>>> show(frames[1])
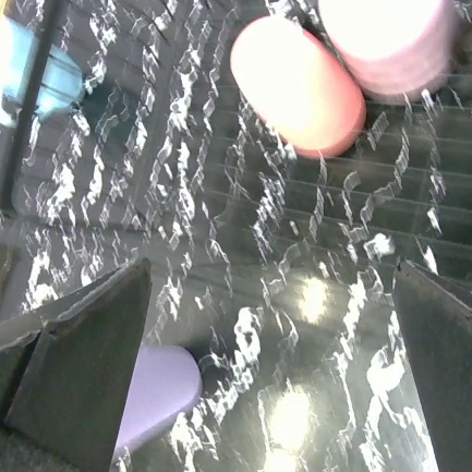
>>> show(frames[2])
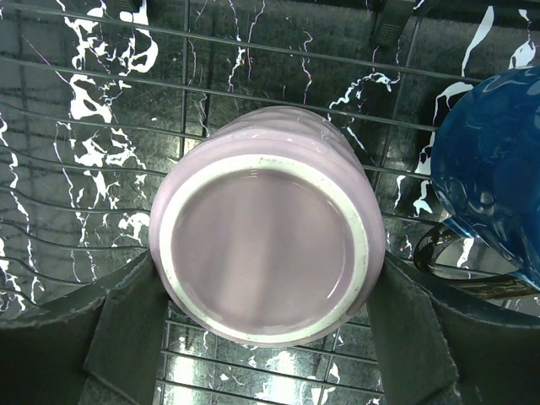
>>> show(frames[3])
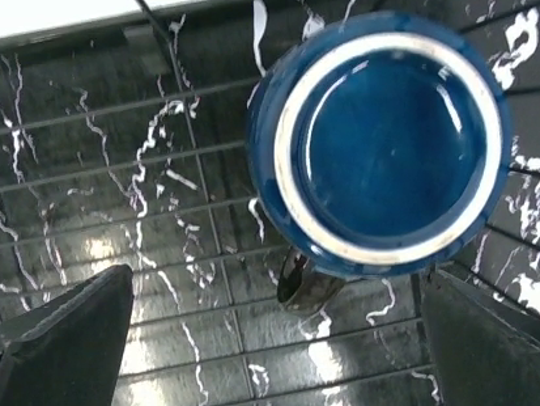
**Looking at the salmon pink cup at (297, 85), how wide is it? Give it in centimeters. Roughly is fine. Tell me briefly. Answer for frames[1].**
It's about 7 cm across.

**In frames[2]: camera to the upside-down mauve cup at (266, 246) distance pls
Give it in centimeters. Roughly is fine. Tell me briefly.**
Close to 11 cm.

